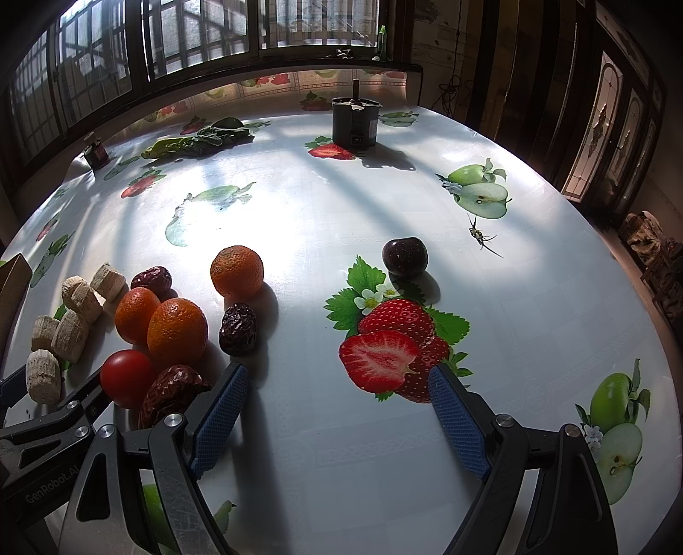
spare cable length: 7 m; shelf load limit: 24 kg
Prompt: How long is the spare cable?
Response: The spare cable is 7 m long.

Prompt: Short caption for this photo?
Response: Robot gripper over fruit on a table

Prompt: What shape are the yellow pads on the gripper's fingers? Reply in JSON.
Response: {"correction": "the pads are blue, not yellow", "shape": "long and narrow"}

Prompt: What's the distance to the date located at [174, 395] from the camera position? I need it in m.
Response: about 0.089 m

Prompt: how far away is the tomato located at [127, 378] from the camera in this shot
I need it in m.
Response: about 0.093 m

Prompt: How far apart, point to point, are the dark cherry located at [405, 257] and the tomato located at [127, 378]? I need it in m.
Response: about 0.162 m

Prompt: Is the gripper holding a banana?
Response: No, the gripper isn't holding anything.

